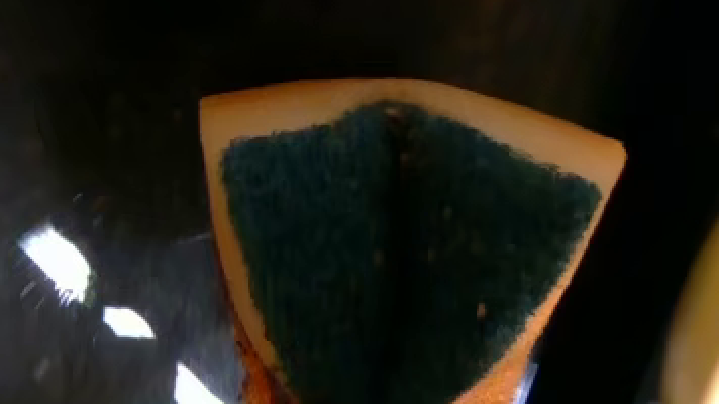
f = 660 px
which farther the sponge seen at (404,251) or pixel (245,67): pixel (245,67)
pixel (148,342) depth (from camera) (inches): 6
distance from camera to pixel (204,207) (inches): 5
camera-nearest of pixel (491,213) and pixel (37,386): pixel (491,213)
distance from camera to pixel (261,11) (inches): 5
measured depth of pixel (342,370) (inches): 3
pixel (261,11) to pixel (37,386) dist (inches): 4
